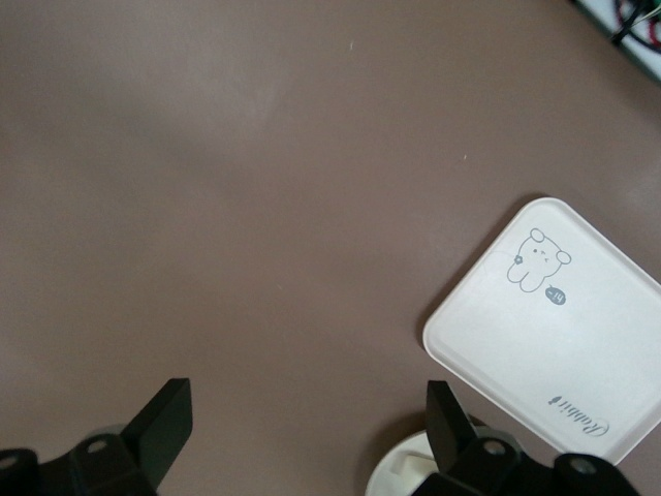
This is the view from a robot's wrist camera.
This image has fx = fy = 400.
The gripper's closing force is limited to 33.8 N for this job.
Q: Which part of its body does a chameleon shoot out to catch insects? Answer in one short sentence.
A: A chameleon shoots out its long, sticky tongue.
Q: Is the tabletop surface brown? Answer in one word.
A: Yes
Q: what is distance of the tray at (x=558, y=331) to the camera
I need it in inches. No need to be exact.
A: Approx. 18 inches.
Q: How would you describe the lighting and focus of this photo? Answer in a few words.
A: Dim and slightly soft
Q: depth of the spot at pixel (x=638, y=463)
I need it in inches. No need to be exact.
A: Approx. 20 inches.
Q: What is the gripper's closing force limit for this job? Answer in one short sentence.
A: The closing force limit is 33.8 N.
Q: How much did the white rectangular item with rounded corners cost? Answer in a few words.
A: Can't tell from the photo
